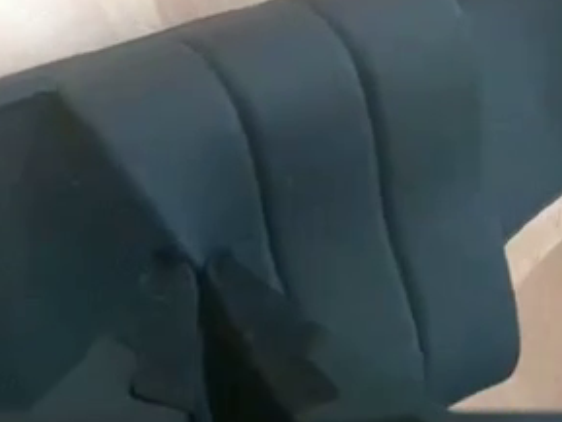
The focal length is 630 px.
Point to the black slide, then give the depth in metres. x=345, y=133, 0.13 m
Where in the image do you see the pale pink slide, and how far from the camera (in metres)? Can't see any pale pink slide.
